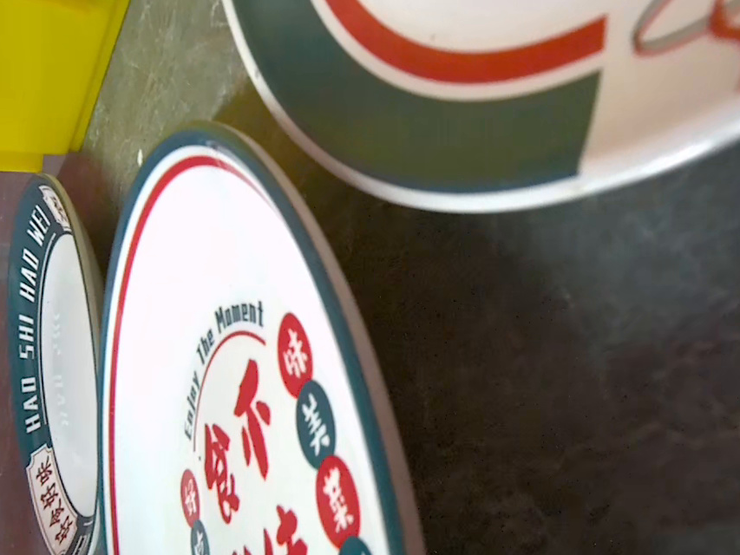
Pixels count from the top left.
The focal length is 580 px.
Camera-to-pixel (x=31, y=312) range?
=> Around 34.2 centimeters.
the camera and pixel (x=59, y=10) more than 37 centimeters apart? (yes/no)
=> No.
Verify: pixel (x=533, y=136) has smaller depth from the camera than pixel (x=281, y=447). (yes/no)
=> Yes.
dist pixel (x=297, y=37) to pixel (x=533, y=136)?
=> Around 6.6 centimeters.
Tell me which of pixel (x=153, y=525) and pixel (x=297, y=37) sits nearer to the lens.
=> Pixel (x=297, y=37).
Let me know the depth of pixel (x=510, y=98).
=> Around 8.7 centimeters.
